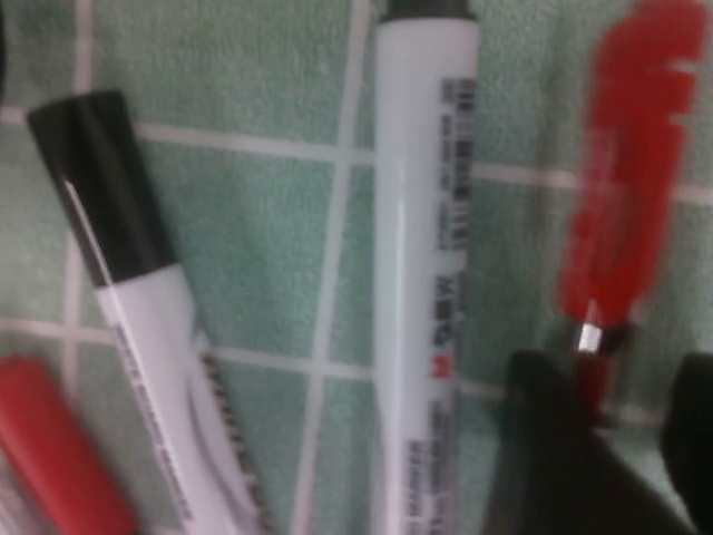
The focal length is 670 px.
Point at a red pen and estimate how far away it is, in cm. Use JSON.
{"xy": [642, 91], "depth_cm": 11.0}
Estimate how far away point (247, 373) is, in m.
0.13
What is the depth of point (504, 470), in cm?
13.1
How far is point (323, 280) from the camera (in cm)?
12.7
